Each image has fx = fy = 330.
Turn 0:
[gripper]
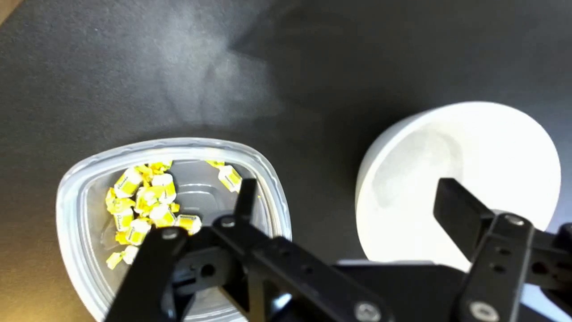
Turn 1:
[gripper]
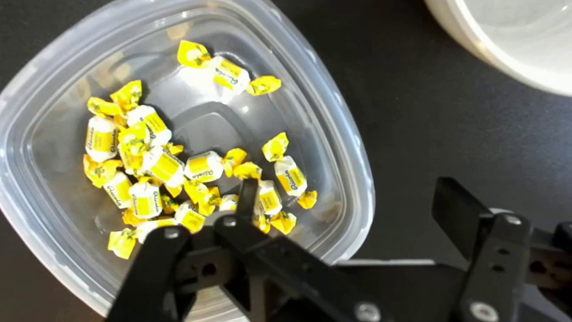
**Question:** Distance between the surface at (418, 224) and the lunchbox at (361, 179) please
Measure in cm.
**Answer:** 8.3 centimetres.

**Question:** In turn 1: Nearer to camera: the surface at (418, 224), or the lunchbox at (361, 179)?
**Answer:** The lunchbox at (361, 179).

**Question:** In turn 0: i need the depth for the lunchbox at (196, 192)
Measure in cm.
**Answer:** 31.8 centimetres.

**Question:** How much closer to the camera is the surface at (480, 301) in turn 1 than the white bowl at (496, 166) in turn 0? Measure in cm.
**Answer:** 24.7 centimetres.

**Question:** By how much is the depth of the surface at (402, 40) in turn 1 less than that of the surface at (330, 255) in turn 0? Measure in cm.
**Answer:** 14.0 centimetres.

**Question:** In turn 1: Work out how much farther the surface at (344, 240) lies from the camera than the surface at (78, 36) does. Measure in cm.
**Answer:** 5.6 centimetres.

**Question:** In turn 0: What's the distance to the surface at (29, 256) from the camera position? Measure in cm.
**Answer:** 32.7 centimetres.

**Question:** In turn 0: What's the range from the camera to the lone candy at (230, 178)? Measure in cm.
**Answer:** 31.5 centimetres.

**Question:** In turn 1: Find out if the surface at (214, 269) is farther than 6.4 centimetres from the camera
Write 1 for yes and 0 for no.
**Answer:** 1

